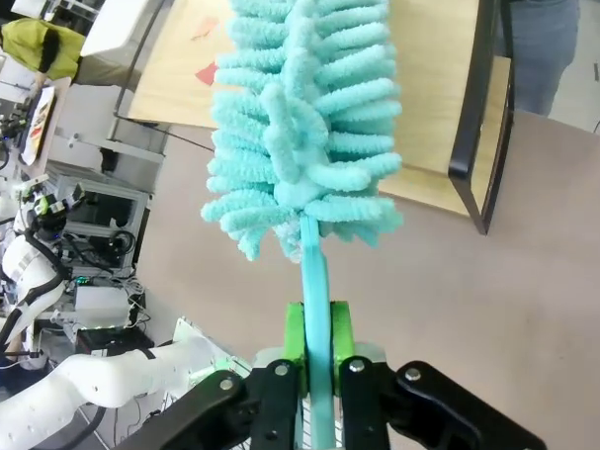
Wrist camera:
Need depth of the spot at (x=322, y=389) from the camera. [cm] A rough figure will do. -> 12 cm
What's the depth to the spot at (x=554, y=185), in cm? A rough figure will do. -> 43 cm
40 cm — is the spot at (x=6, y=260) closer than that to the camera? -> No
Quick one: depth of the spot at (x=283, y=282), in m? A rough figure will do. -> 0.66 m
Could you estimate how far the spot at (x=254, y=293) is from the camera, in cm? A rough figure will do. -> 69 cm
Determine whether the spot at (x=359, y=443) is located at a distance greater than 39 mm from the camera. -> Yes
